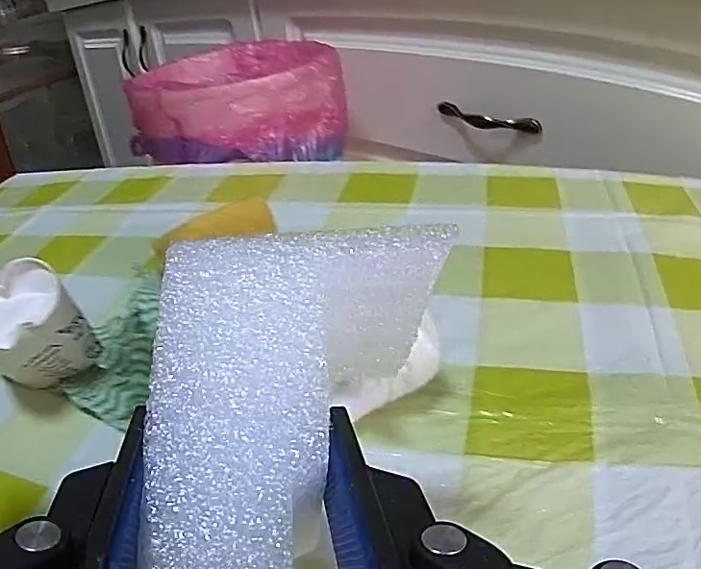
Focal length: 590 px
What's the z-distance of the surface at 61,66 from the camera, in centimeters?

145.7 cm

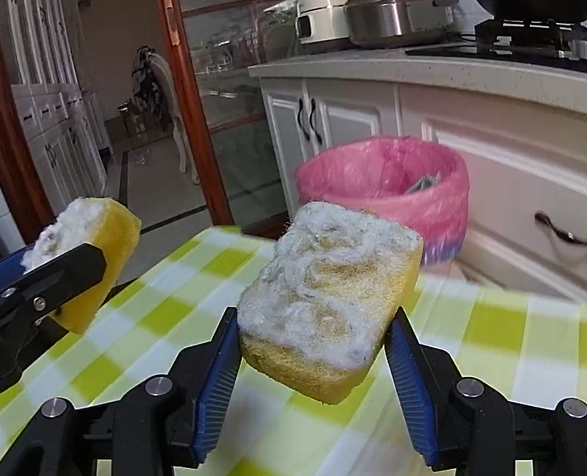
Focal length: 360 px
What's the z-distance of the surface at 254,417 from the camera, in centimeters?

27.4 cm

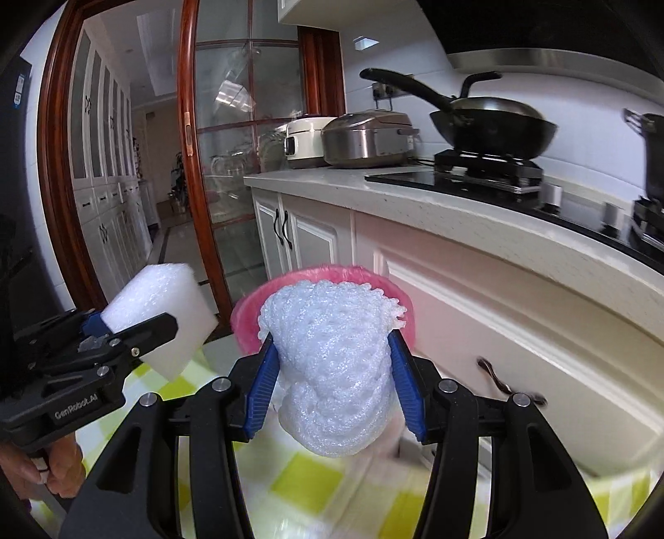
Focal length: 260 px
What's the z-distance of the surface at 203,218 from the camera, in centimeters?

111.8 cm

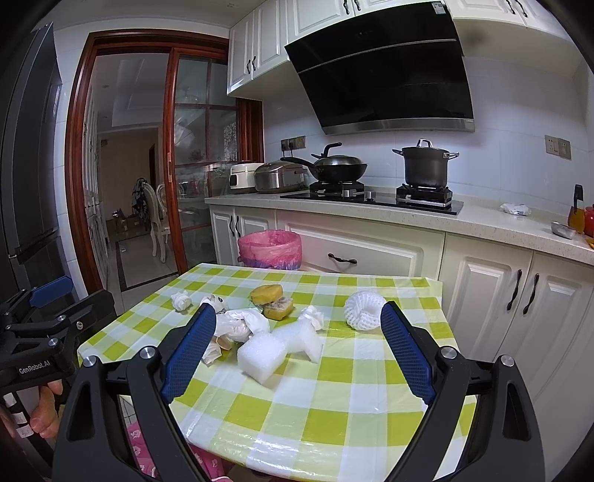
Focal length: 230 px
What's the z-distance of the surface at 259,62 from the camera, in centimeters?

116.3 cm

